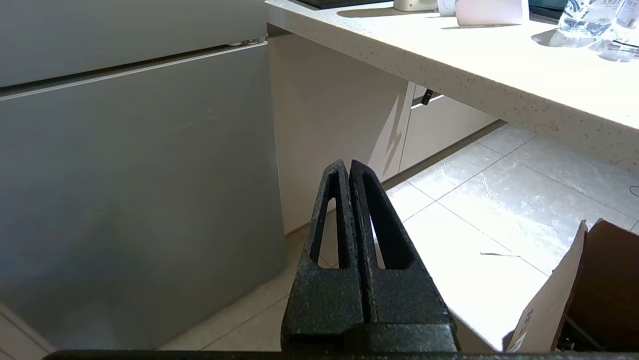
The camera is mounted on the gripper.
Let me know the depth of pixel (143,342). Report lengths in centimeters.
80.8 cm
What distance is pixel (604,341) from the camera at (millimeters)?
759 mm
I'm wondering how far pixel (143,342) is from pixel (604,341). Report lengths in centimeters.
113.1 cm
